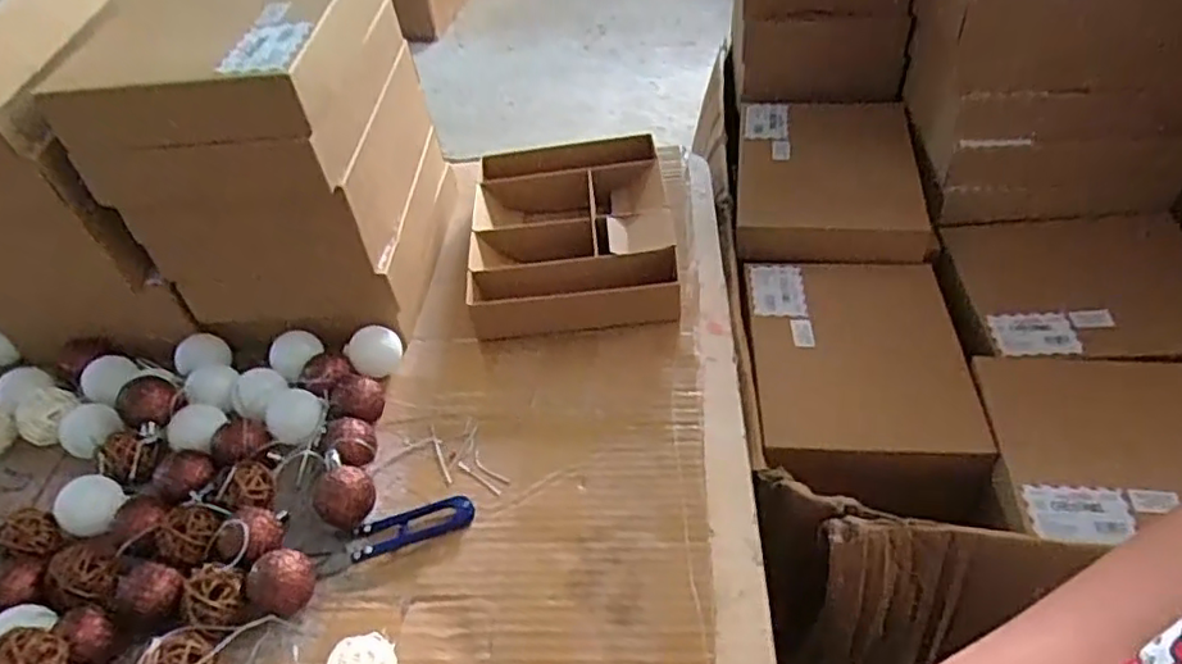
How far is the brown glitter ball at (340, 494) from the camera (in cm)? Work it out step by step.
Edges: (344, 464), (344, 531)
Real size ≈ 4.3 cm
Apparent size = 531 - 464 = 67 px
Focal length ≈ 770 px
Distance from the camera = focal length * real size / apparent size = 770 * 4.3 / 67 = 49.4 cm
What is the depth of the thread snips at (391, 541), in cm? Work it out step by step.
Edges: (316, 560), (474, 505)
Real size ≈ 10.6 cm
Apparent size = sqrt((474 - 316)^2 + (560 - 505)^2) = 167 px
Distance from the camera = focal length * real size / apparent size = 770 * 10.6 / 167 = 48.9 cm
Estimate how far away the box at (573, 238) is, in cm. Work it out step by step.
Edges: (469, 238), (677, 237)
Real size ≈ 17.8 cm
Apparent size = sqrt((677 - 469)^2 + (238 - 237)^2) = 208 px
Distance from the camera = focal length * real size / apparent size = 770 * 17.8 / 208 = 65.9 cm
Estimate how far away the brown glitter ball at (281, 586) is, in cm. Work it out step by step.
Edges: (245, 582), (316, 582)
Real size ≈ 4.2 cm
Apparent size = 316 - 245 = 71 px
Distance from the camera = focal length * real size / apparent size = 770 * 4.2 / 71 = 45.5 cm
